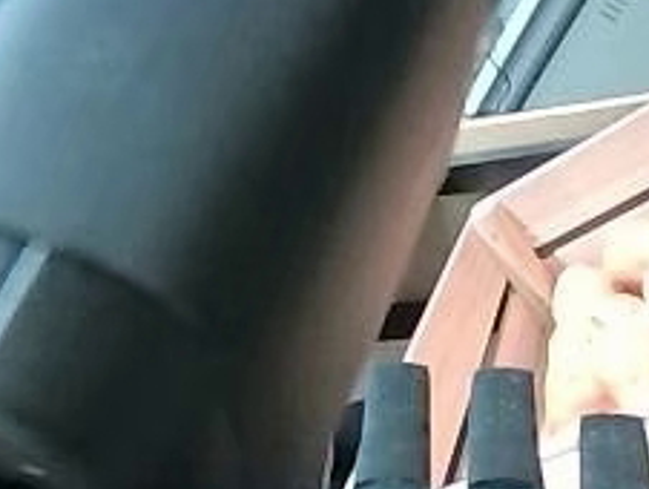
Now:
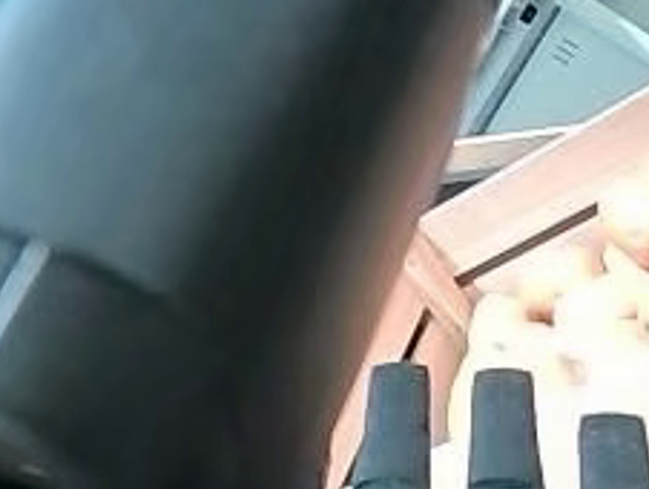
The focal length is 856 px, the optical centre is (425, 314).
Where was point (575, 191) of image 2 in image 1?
out of view
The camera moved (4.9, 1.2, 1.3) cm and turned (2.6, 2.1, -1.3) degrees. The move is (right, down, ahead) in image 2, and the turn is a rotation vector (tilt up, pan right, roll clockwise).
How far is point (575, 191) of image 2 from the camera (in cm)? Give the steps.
Same point in image 1: out of view, so can't triangulate
Estimated depth ≈ 69.5 cm
